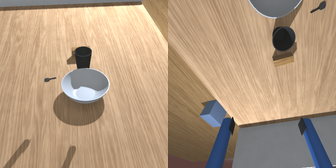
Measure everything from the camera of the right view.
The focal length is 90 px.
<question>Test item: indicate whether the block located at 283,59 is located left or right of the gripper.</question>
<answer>Going by the photo, right.</answer>
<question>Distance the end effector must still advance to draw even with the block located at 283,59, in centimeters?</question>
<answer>30.1 centimeters or so.</answer>
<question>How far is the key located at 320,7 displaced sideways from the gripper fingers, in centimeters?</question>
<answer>20.0 centimeters to the right.</answer>
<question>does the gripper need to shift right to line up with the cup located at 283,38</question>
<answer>Yes</answer>
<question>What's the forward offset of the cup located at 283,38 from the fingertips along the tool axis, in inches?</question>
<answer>The cup located at 283,38: 13.2 inches.</answer>
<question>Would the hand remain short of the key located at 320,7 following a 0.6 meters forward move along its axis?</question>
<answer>No</answer>
